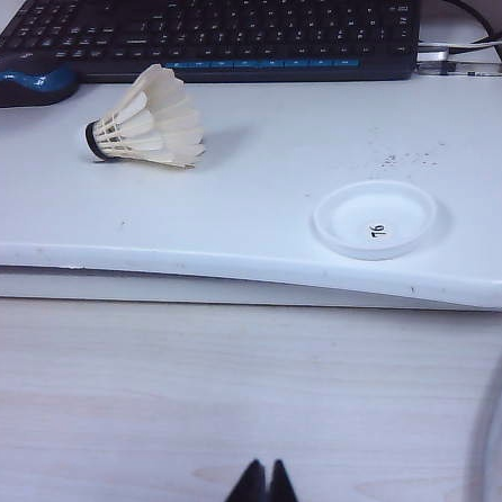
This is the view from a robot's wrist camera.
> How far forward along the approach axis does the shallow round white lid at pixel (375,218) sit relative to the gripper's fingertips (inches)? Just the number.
8.0
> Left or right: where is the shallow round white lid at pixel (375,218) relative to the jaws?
right
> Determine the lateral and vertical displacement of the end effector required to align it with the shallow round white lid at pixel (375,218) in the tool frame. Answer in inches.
right: 1.5, down: 1.9
